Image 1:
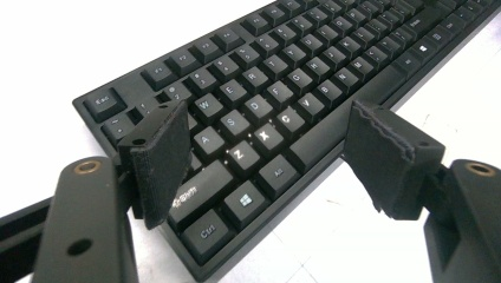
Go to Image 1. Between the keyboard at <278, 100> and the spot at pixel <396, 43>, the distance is 11.6 cm.
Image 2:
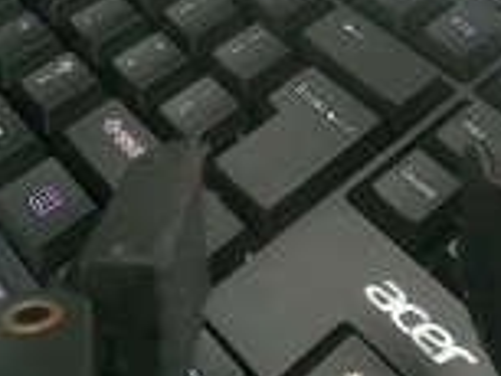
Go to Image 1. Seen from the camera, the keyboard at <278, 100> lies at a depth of 16.1 cm.
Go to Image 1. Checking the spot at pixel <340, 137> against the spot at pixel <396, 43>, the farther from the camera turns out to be the spot at pixel <396, 43>.
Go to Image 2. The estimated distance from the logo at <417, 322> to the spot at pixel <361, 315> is 1.0 cm.
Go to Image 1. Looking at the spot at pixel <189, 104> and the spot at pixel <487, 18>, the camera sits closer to the spot at pixel <189, 104>.
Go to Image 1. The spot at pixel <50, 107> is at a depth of 16.6 cm.
